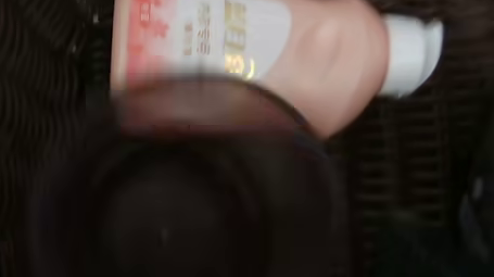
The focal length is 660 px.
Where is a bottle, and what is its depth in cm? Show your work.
Position in the image: (325, 53)
Edge pixels: (113, 41), (430, 74)
Apparent size = √((430 − 113)² + (74 − 41)²) = 319 px
Physical size ≈ 10.4 cm
Depth = focal length × physical size ÷ apparent size = 660 × 10.4 ÷ 319 = 21.5 cm
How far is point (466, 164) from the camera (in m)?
0.248
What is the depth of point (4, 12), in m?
0.211
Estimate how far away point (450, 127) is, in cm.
25.3
